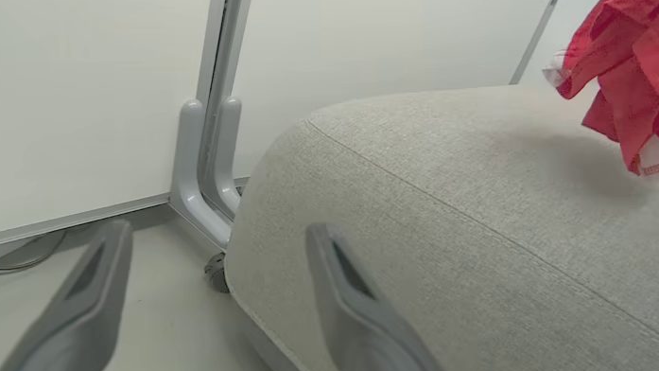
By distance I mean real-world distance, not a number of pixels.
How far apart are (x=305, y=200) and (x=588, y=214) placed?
0.694 feet

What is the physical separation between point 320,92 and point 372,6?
0.558ft

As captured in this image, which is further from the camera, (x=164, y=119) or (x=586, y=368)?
(x=164, y=119)

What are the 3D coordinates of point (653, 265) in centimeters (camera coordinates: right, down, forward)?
(20.0, 5.1, 32.5)

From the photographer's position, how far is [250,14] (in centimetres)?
68.2

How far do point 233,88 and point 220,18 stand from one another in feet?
0.378

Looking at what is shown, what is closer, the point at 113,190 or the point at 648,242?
the point at 648,242

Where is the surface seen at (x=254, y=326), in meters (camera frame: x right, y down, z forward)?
(-0.083, 0.159, 0.511)

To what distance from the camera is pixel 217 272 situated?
2.213 feet

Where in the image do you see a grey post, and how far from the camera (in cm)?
(207, 169), 76.7 cm

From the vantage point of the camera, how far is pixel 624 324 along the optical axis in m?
0.300

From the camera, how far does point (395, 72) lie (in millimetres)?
1009

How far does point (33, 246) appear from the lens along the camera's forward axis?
63.2cm

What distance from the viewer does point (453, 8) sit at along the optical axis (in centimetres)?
101.9

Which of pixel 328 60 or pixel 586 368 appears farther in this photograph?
pixel 328 60

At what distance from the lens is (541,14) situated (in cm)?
130.4

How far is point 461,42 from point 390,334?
1.135 metres

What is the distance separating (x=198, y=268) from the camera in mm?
712
